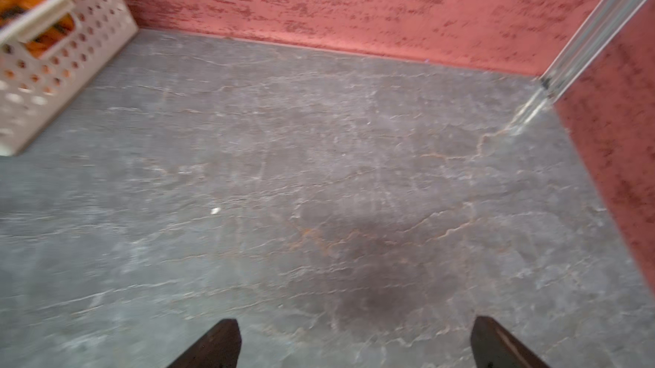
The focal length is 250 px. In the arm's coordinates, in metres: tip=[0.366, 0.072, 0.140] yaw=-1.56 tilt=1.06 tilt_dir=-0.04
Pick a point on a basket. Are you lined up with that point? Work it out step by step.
Basket: pixel (58, 61)
Where the gripper would land if it went straight down: (339, 355)
Offset right in the image ≈ -0.323 m
Offset up in the image ≈ 0.255 m
Image right, in the arm's axes = (cos(yaw), sin(yaw)) = (cos(-1.56), sin(-1.56)) = (0.011, -1.000)
Image up, in the arm's axes = (-sin(yaw), cos(yaw)) = (1.000, 0.011)
Move = offset right × image right + offset up × image up = -0.323 × (0.011, -1.000) + 0.255 × (1.000, 0.011) = (0.251, 0.326) m
Target = tip + move = (0.366, 0.072) + (0.251, 0.326) = (0.617, 0.398) m
Length of the move = √(0.251² + 0.326²) = 0.411 m
Lined up (within 0.02 m)? 0.411 ≥ 0.02, so no
